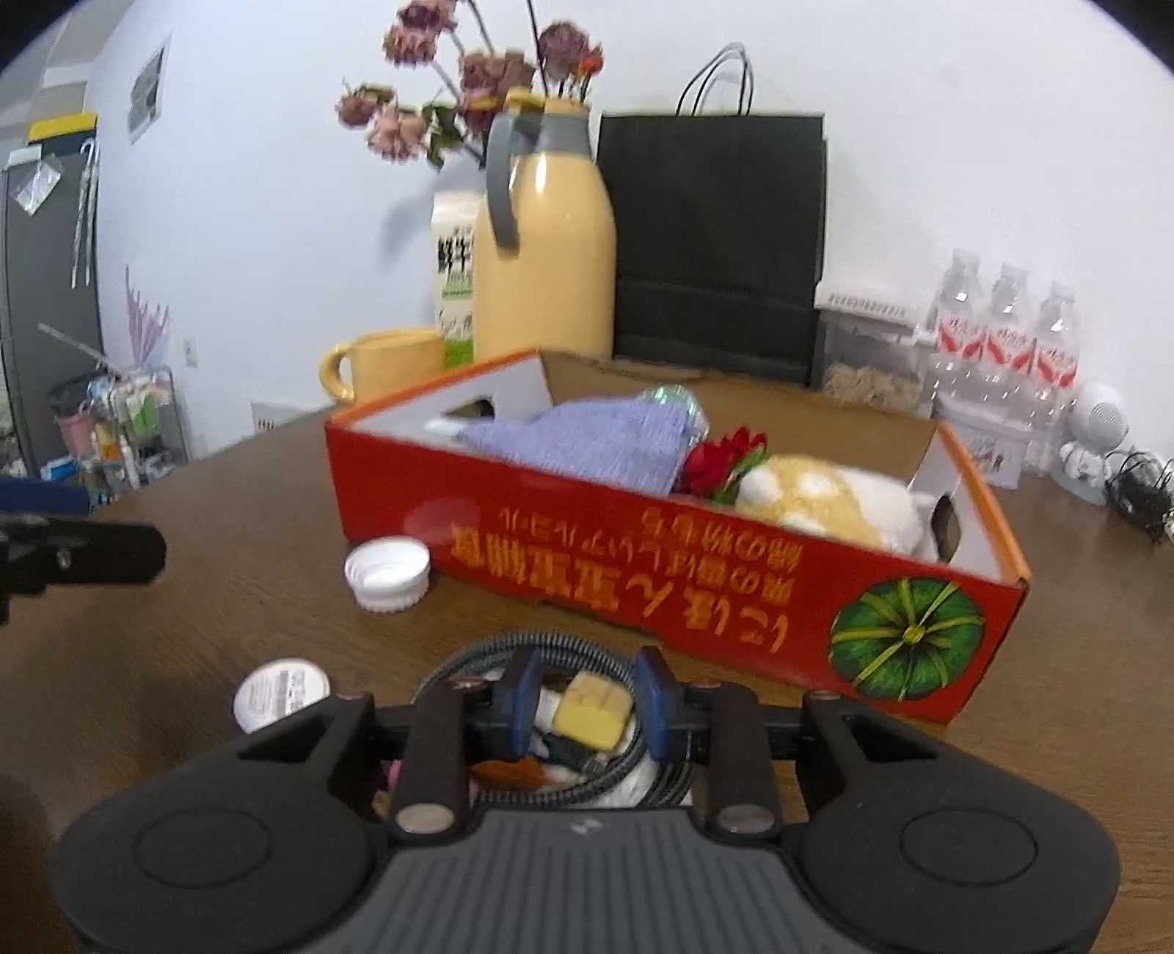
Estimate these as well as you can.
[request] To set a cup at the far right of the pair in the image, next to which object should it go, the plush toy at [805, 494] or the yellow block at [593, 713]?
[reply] The plush toy
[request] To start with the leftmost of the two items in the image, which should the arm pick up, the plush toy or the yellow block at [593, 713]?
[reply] The yellow block
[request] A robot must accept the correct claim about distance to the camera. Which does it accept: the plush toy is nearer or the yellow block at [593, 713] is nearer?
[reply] The yellow block is nearer
